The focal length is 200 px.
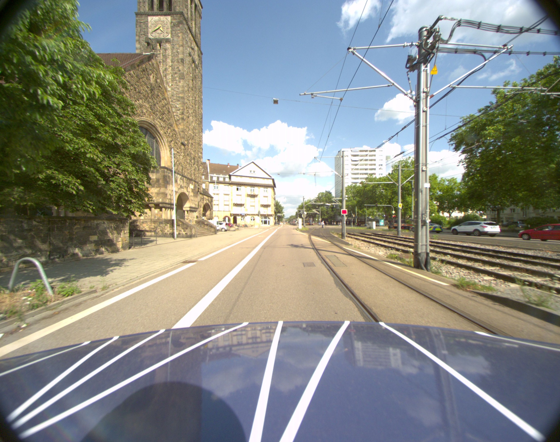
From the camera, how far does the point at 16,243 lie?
6.20 meters

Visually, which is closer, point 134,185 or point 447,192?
point 134,185

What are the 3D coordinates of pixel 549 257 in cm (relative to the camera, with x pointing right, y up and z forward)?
(1235, -157, 904)

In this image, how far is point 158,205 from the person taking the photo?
62.8ft

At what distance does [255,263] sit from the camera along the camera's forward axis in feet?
25.6

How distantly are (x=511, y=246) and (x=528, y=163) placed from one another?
1761 cm

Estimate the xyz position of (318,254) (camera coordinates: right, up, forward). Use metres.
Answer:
(1.84, -1.53, 9.73)

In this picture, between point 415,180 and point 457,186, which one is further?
point 457,186

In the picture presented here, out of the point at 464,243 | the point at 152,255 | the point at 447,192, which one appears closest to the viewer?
the point at 152,255

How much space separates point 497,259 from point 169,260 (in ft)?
47.4

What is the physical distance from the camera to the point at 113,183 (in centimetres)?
991

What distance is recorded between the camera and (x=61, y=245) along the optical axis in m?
7.43

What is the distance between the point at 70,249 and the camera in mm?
7770

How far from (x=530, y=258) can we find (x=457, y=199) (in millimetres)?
88488

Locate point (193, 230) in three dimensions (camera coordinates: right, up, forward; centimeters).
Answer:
(-848, -73, 1894)

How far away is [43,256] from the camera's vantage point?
22.7ft

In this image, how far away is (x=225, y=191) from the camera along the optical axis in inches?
2705

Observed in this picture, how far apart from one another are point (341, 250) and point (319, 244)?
7.81 ft

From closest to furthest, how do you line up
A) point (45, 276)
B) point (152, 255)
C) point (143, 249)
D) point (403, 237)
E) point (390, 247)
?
point (45, 276), point (152, 255), point (143, 249), point (390, 247), point (403, 237)

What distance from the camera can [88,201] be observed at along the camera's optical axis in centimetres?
806

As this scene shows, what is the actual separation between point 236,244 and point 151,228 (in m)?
9.91

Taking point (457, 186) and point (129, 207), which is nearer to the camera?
point (129, 207)

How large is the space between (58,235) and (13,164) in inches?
210
